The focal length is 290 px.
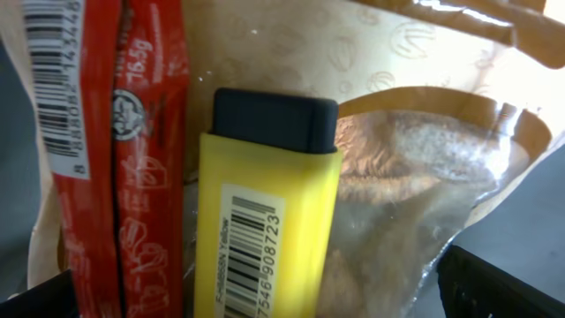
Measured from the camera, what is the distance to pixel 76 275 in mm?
66

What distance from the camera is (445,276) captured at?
0.269ft

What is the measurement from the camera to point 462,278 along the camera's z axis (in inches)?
2.93

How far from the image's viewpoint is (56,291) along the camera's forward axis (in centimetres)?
6.5

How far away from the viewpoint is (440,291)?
8.6 centimetres

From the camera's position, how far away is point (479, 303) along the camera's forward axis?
0.07m

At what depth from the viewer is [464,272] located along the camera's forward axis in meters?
0.07

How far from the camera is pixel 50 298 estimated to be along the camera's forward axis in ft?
0.21

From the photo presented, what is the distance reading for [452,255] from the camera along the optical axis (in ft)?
0.27
